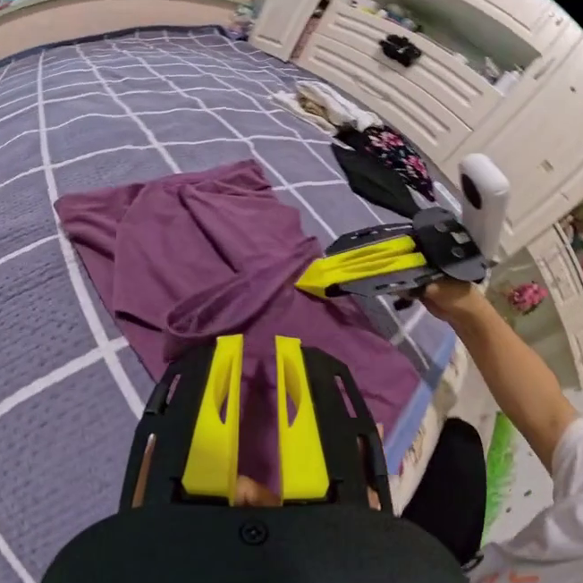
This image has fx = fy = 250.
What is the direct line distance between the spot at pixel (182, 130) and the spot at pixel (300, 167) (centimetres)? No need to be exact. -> 25 cm.
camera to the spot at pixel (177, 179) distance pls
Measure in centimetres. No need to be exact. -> 31 cm.
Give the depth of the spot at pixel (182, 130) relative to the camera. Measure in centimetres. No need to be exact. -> 42 cm.
